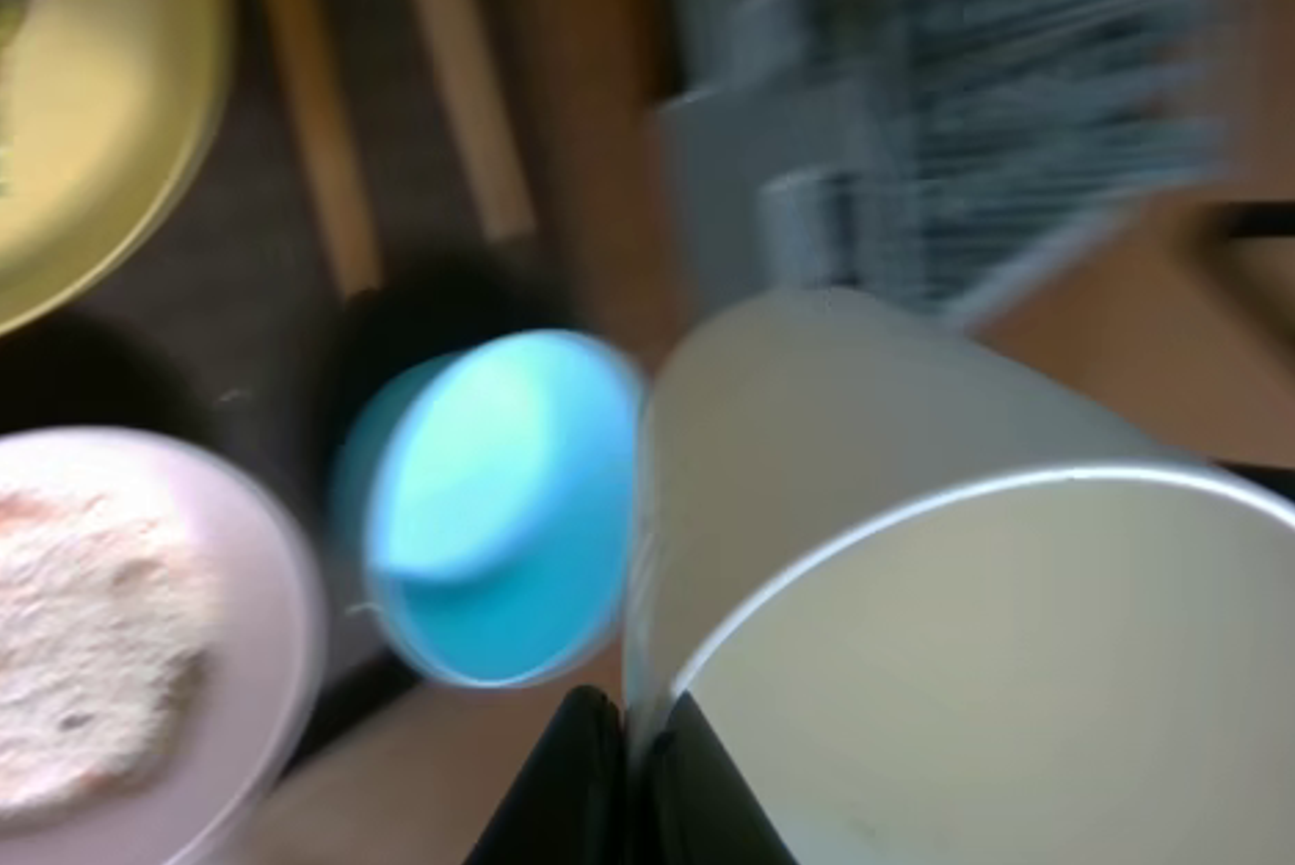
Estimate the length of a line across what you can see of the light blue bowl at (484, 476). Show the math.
Real size ≈ 11.7 cm
Opposite edges: (476, 683), (491, 344)
Apparent size = sqrt((491 - 476)^2 + (683 - 344)^2) = 339 px
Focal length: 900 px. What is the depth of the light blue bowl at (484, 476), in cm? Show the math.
Depth = focal length * real size / apparent size = 900 * 11.7 / 339 = 31.1 cm
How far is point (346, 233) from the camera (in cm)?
28.9
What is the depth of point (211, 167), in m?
0.257
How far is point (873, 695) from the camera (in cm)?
14.0
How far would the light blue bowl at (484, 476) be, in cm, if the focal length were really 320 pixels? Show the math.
Depth = focal length * real size / apparent size = 320 * 11.7 / 339 = 11.0 cm
